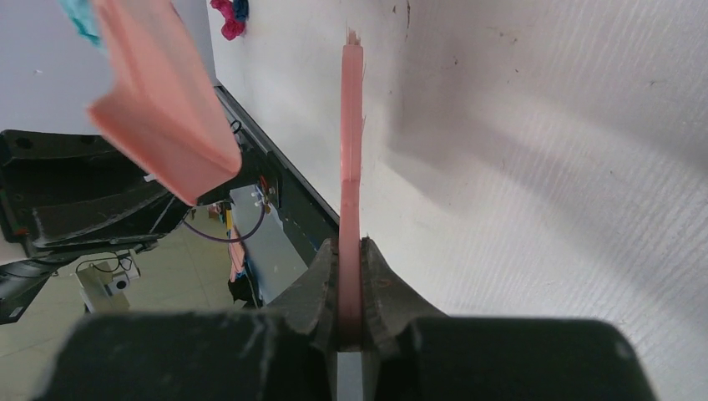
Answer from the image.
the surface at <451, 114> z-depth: 25 cm
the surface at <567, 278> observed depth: 20 cm
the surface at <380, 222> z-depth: 36 cm
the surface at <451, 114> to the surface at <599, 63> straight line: 9 cm
